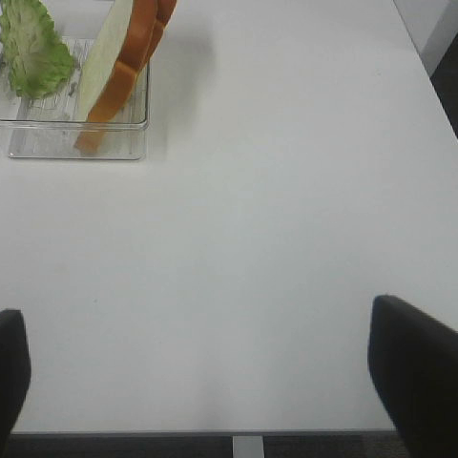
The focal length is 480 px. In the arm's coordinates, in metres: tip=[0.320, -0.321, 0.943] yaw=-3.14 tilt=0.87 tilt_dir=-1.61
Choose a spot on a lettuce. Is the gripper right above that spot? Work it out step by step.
Lettuce: pixel (32, 49)
Going straight down, the gripper lands at: (164, 422)
Offset right in the image ~ -0.131 m
Offset up in the image ~ 0.324 m
Image right, in the arm's axes = (cos(yaw), sin(yaw)) = (cos(-3.14), sin(-3.14)) = (-1.000, -0.002)
Image up, in the arm's axes = (-sin(yaw), cos(yaw)) = (0.002, -1.000)
Move = offset right * image right + offset up * image up = -0.131 * (-1.000, -0.002) + 0.324 * (0.002, -1.000) = (0.132, -0.324) m
Goal = tip + move = (0.320, -0.321) + (0.132, -0.324) = (0.452, -0.645) m
Distance to move = sqrt(0.132**2 + (-0.324)**2) = 0.350 m
Lined up (within 0.02 m)? 0.350 >= 0.02, so no
